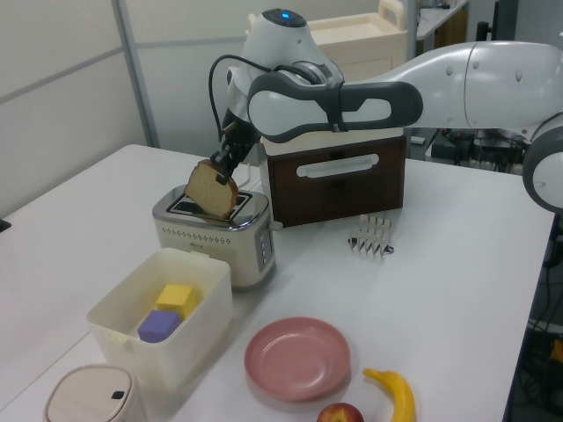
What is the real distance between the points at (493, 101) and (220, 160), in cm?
48.1
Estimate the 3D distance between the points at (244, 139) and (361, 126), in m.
0.285
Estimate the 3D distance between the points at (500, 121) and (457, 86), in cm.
6.9
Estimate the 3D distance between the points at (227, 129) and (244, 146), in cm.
6.7
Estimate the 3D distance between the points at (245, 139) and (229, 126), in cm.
3.7
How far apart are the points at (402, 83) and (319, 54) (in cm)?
19.2
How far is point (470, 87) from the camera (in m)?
0.656
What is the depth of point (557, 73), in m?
0.618
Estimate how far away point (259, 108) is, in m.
0.759
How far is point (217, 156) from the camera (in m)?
0.960
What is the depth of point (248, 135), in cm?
93.9
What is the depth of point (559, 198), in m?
0.598
